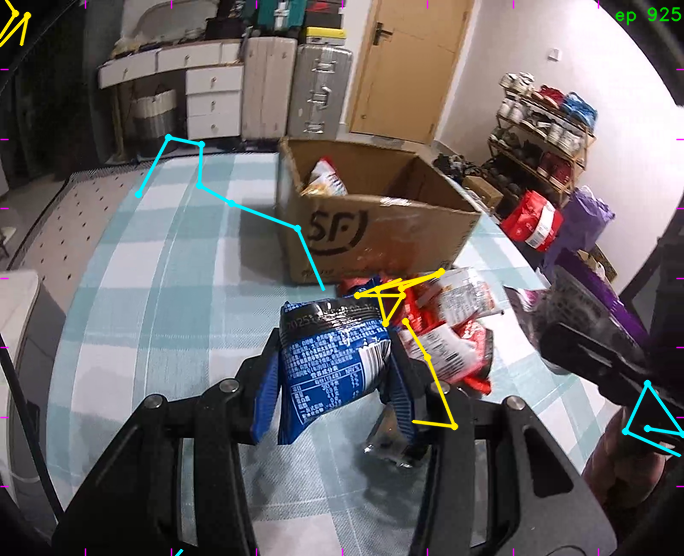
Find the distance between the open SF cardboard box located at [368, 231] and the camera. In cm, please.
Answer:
23.4 centimeters
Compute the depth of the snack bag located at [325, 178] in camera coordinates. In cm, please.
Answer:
29.8 centimeters
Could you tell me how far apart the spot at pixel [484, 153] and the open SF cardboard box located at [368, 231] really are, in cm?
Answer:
248.9 centimeters
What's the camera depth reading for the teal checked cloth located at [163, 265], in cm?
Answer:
26.3 centimeters
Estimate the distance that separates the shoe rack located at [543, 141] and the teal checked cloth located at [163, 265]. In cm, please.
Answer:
202.5 centimeters
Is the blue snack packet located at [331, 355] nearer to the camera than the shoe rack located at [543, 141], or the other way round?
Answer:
the blue snack packet
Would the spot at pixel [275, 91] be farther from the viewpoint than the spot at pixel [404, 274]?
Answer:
yes
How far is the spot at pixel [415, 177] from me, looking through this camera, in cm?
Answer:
36.6 centimeters
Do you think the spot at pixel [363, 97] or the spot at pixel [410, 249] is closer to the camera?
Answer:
the spot at pixel [410, 249]
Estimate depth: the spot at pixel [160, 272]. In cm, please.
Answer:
25.6 centimeters
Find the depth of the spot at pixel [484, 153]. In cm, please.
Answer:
200.4 centimeters
